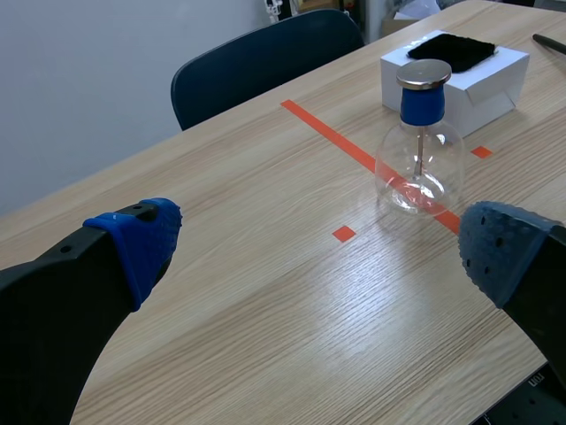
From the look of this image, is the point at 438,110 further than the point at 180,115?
No

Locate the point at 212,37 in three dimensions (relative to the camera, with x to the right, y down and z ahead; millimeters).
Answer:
(-349, -863, 1646)

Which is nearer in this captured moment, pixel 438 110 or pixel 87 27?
pixel 438 110

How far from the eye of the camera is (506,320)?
29.7 centimetres

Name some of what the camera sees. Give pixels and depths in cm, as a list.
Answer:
- flask [421, 154]: 33.8 cm

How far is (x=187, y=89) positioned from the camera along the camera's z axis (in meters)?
0.66

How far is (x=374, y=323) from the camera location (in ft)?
1.05

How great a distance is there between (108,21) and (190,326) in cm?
147.5

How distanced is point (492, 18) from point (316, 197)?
595 millimetres

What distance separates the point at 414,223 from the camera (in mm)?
388

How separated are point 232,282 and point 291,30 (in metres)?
0.57

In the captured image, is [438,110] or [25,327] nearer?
[25,327]

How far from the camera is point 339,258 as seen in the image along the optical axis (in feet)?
1.24

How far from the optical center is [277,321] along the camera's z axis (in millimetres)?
340

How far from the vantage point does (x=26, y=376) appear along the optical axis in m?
0.06

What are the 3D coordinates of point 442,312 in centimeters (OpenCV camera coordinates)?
(14.2, 8.5, 31.3)

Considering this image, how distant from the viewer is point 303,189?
1.520 ft

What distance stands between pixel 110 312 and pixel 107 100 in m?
1.67
